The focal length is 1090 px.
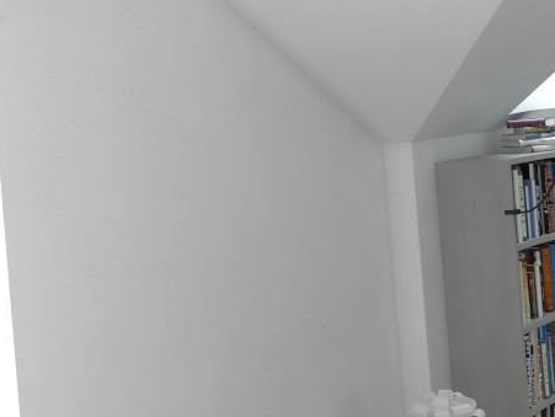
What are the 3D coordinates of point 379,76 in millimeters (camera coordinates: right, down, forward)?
(395, -515, 4314)

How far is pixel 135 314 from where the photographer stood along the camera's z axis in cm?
325

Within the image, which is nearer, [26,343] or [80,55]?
[26,343]

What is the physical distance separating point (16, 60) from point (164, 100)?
2.33 feet

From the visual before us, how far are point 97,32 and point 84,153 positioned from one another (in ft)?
1.19

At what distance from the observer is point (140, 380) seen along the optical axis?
3.27 metres

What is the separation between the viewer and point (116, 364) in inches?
124

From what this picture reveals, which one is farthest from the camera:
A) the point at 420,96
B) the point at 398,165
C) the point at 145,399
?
the point at 398,165

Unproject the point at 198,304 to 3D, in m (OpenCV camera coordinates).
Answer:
(-0.26, 0.31, 3.57)

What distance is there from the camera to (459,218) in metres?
5.21

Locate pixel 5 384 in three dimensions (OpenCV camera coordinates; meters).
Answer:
(-0.70, 0.46, 2.79)

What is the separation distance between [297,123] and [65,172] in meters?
1.47

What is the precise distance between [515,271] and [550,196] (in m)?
0.58

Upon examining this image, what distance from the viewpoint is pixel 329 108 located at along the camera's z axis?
4524 millimetres

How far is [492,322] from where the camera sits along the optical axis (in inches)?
204

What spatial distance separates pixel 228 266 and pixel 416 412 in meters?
1.08

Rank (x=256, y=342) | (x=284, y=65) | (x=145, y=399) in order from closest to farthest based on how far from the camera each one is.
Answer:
(x=145, y=399)
(x=256, y=342)
(x=284, y=65)

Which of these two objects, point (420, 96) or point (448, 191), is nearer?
point (420, 96)

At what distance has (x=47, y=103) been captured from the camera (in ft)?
9.52

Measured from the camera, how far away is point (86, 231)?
305 centimetres

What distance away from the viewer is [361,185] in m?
4.79

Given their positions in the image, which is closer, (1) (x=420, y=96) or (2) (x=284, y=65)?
(2) (x=284, y=65)

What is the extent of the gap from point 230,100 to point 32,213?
3.75 ft
